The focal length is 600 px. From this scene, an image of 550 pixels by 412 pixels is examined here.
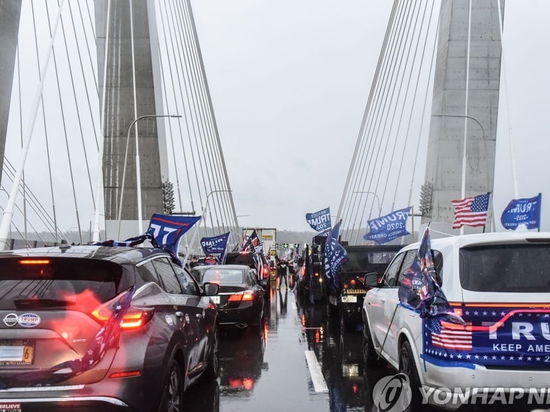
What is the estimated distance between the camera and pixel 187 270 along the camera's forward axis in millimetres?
7296

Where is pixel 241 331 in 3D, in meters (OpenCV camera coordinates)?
(-0.75, 2.76, 13.21)

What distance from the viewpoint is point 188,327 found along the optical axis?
5.73 metres

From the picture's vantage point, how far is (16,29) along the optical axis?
62.9 feet

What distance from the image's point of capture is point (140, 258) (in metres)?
5.07

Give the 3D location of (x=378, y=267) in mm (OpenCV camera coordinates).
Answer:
(2410, 1445, 14014)

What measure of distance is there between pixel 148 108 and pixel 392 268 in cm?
2293

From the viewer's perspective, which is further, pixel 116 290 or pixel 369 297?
pixel 369 297

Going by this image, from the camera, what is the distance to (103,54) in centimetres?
2875

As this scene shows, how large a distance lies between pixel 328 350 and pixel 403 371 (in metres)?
4.39

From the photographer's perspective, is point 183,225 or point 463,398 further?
point 183,225

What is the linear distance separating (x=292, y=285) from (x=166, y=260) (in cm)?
3444

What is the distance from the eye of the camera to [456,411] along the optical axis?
5911mm

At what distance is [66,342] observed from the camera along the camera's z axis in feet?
13.3

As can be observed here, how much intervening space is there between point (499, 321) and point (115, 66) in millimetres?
26486

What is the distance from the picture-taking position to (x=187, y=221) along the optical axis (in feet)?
39.2

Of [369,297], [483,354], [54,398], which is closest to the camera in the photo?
[54,398]

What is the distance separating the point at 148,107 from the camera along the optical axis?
28707mm

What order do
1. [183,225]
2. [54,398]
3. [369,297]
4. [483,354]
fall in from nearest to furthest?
[54,398] → [483,354] → [369,297] → [183,225]

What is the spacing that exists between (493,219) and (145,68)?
1721cm

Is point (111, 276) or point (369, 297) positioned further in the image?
point (369, 297)

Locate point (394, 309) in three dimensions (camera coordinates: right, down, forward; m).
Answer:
(1.30, 1.13, 6.52)

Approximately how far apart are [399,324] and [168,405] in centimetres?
254
